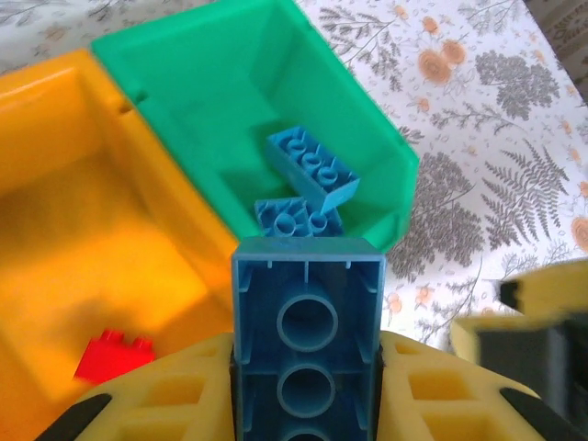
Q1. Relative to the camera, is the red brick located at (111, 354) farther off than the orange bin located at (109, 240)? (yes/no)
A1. No

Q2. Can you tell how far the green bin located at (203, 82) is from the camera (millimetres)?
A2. 236 millimetres

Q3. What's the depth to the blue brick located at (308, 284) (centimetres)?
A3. 8.3 centimetres

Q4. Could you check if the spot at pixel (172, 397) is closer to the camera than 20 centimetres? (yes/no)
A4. Yes

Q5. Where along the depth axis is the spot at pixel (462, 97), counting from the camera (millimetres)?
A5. 368 millimetres

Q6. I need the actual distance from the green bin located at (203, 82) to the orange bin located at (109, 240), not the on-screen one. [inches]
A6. 4.6 inches

